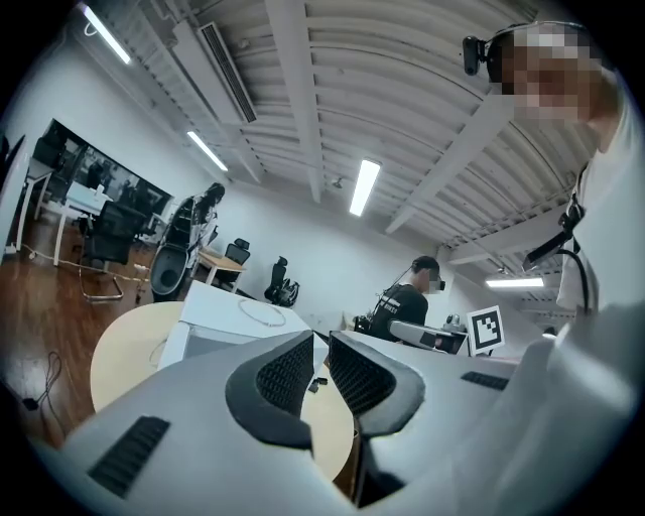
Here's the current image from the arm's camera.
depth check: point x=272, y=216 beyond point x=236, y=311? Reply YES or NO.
YES.
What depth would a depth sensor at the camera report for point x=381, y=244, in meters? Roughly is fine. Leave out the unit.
3.1
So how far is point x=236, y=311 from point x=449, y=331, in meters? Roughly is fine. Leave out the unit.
0.5
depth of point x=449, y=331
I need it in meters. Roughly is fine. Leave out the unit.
0.2
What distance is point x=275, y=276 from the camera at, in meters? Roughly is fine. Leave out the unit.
2.8
